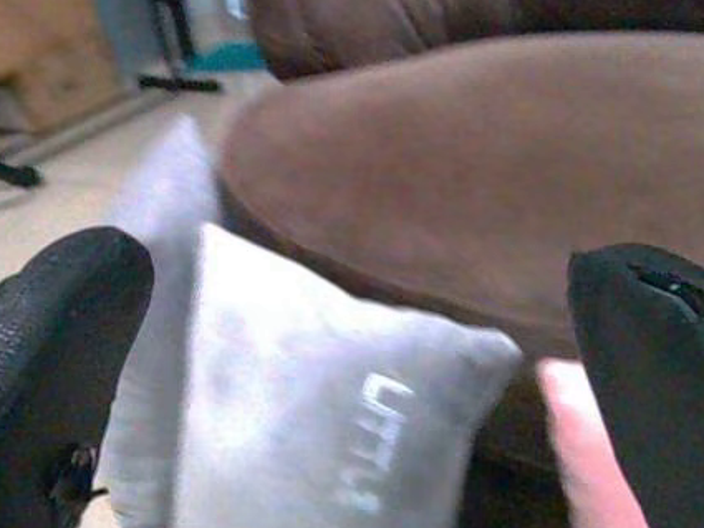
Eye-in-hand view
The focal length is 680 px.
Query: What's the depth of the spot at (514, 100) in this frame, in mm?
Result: approximately 545mm
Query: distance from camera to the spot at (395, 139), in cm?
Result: approximately 53.2cm
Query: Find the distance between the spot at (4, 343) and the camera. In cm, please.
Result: approximately 6.4cm
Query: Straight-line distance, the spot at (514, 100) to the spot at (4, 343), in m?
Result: approximately 0.527m
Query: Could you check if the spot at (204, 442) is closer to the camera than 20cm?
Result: no
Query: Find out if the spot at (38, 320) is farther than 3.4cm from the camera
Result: yes
